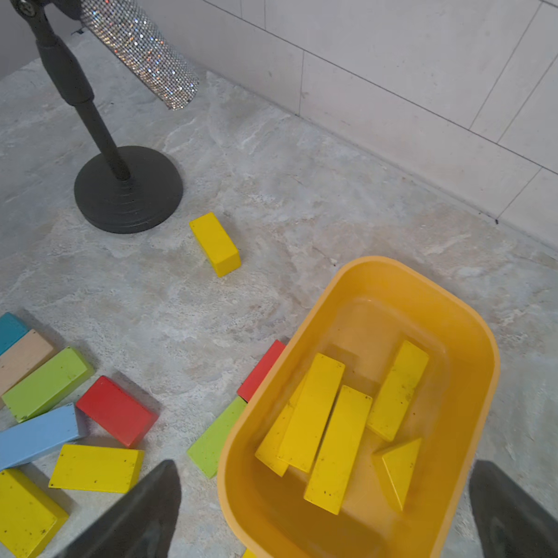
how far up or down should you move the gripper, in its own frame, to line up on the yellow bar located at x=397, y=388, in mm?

Down: 124 mm

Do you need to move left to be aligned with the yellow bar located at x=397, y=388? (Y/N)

N

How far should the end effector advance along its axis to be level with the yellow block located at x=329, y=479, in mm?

102 mm

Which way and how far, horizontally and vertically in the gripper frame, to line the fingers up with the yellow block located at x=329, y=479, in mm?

Right: 2 mm and down: 150 mm

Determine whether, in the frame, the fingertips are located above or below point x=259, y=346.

Below

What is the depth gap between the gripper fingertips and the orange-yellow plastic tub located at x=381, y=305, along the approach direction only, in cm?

24.7 cm

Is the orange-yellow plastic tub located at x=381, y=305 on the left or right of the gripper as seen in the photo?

Right

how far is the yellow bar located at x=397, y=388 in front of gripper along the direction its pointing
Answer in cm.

17.2 cm

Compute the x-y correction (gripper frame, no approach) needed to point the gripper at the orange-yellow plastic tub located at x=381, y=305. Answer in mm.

Right: 61 mm and down: 79 mm

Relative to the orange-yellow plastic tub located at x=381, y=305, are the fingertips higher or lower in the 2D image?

Lower

